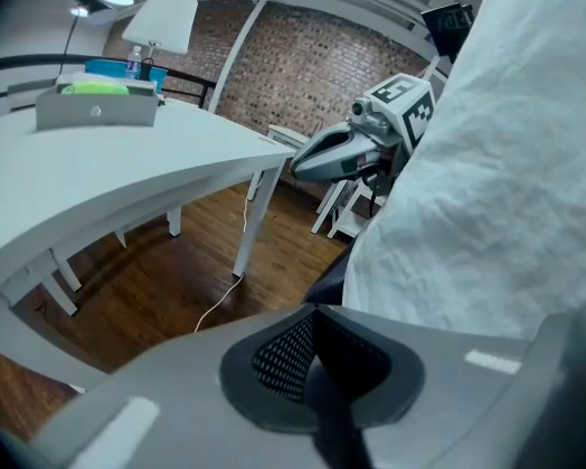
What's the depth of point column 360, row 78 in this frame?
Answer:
Point column 360, row 78 sits about 1.30 metres away.
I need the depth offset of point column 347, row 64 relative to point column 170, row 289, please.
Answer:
The gap is 0.48 metres.
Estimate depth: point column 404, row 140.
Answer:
Close to 0.13 metres.
